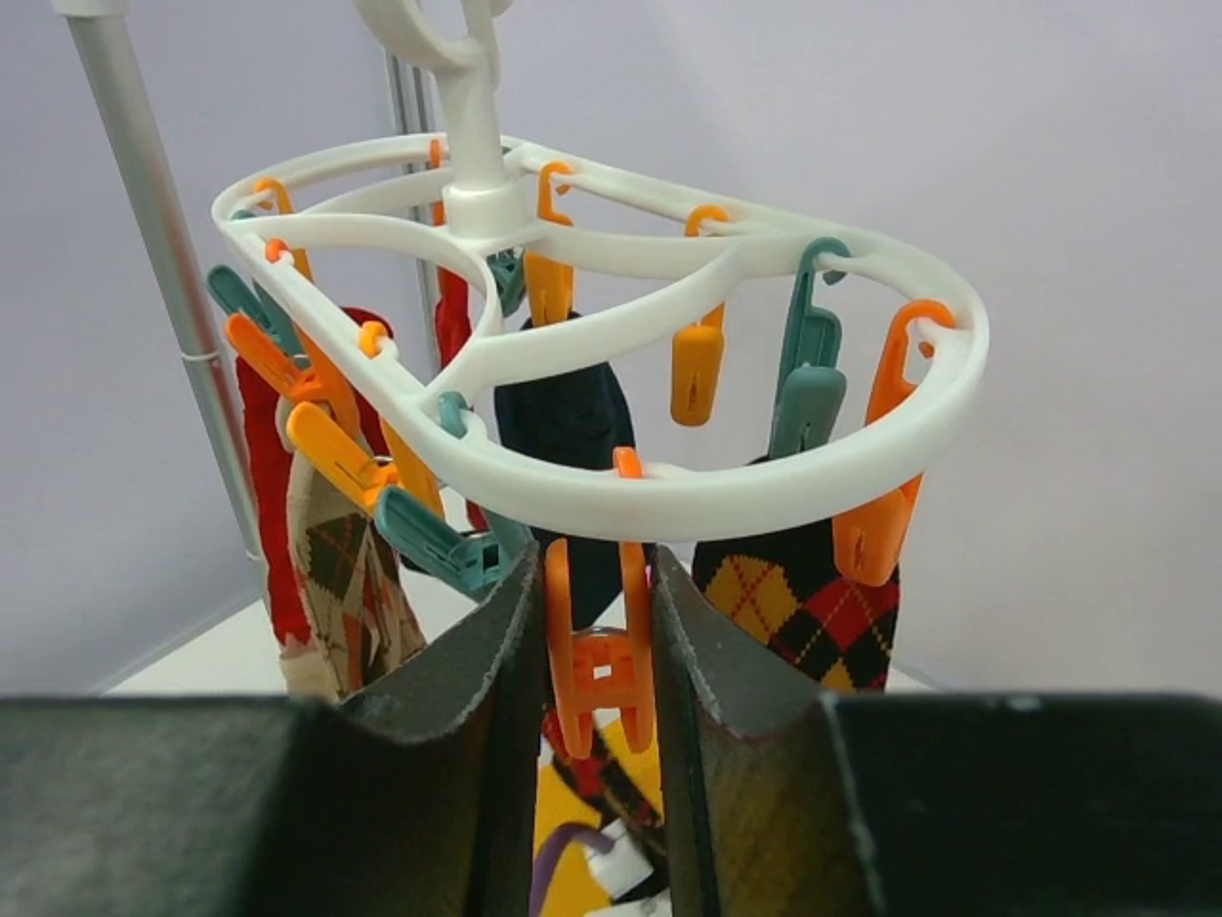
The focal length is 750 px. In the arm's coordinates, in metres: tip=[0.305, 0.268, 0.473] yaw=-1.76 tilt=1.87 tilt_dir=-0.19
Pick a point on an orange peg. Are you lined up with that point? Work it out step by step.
Orange peg: pixel (594, 677)
Spot straight below the gripper: (597, 564)
Offset right in the image ≈ -0.001 m
Offset up in the image ≈ -0.008 m
Image right, in the arm's axes = (cos(yaw), sin(yaw)) = (cos(-1.76), sin(-1.76)) = (-0.188, -0.982)
Image up, in the arm's axes = (-sin(yaw), cos(yaw)) = (0.982, -0.188)
Move = offset right × image right + offset up × image up = -0.001 × (-0.188, -0.982) + (-0.008) × (0.982, -0.188) = (-0.008, 0.002) m
Target = tip + move = (0.305, 0.268) + (-0.008, 0.002) = (0.297, 0.270) m
Distance to move = √((-0.008)² + 0.002²) = 0.008 m
Lined up (within 0.02 m)? 0.008 < 0.02, so yes
